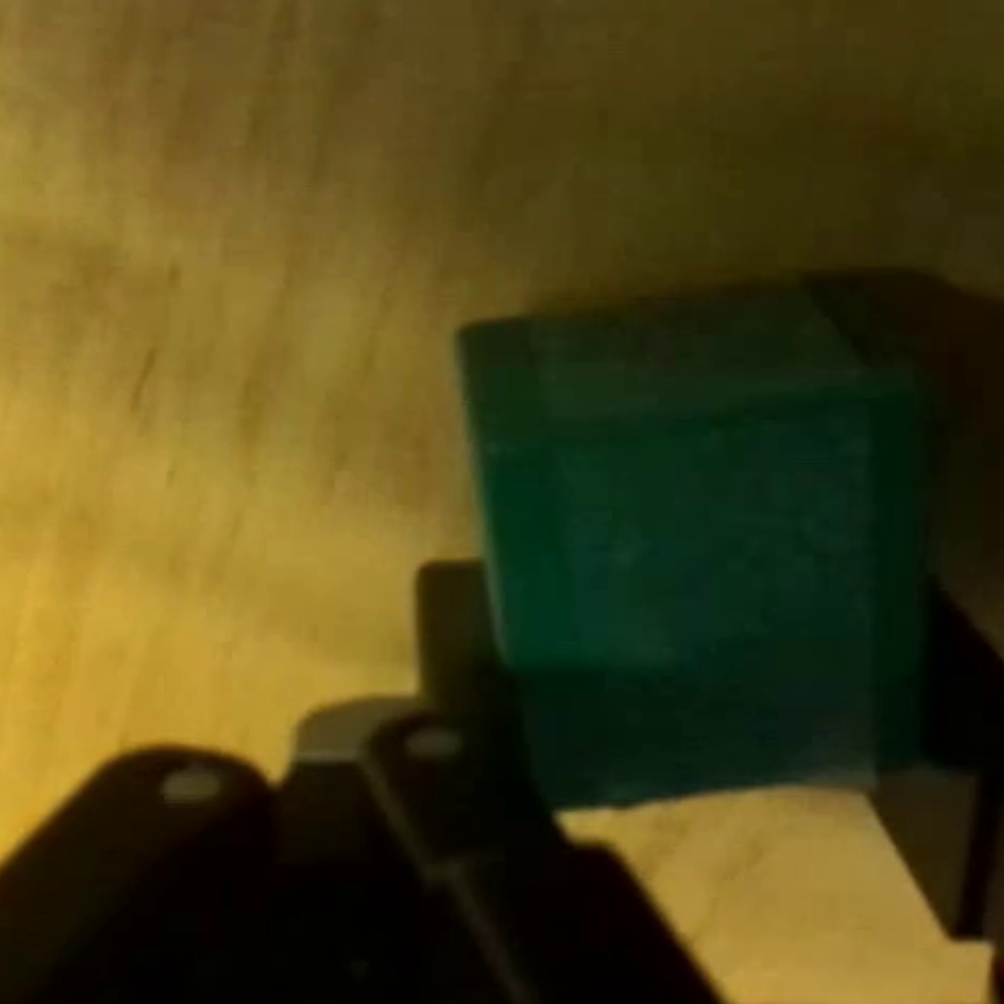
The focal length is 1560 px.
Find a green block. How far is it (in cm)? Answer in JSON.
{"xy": [713, 548], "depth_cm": 13.7}
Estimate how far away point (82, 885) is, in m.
0.106
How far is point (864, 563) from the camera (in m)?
0.137
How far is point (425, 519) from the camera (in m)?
0.188
